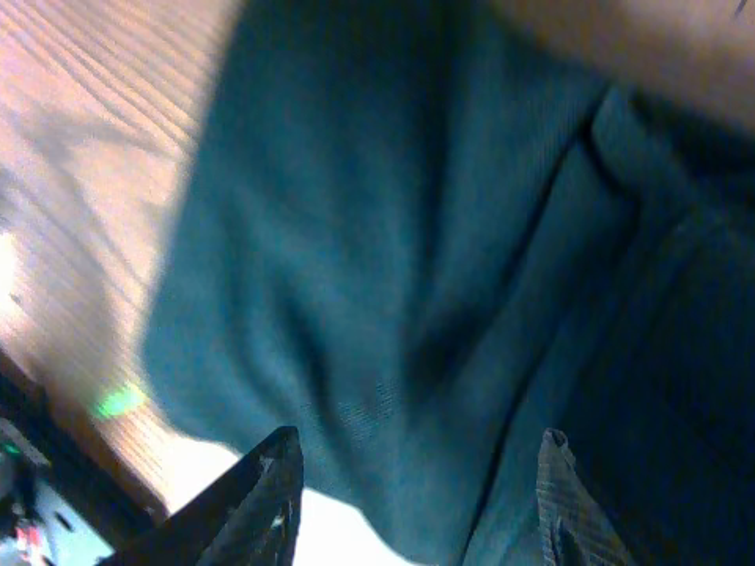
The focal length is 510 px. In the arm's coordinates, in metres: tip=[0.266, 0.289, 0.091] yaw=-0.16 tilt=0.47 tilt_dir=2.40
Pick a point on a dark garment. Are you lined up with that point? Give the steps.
Dark garment: pixel (477, 272)
Spot straight below the gripper: (521, 342)
Offset right in the image: about -0.017 m
Offset up in the image: about 0.023 m
Image right, in the arm's axes = (cos(yaw), sin(yaw)) = (cos(-0.16), sin(-0.16)) = (0.987, -0.159)
Image up, in the arm's axes = (-sin(yaw), cos(yaw)) = (0.159, 0.987)
Move = offset right * image right + offset up * image up = -0.017 * (0.987, -0.159) + 0.023 * (0.159, 0.987) = (-0.013, 0.025) m
New position = tip + move = (0.266, 0.289) + (-0.013, 0.025) = (0.253, 0.314) m
Length of the move = sqrt((-0.013)^2 + 0.025^2) = 0.028 m
Lined up (within 0.02 m)? 0.028 >= 0.02, so no
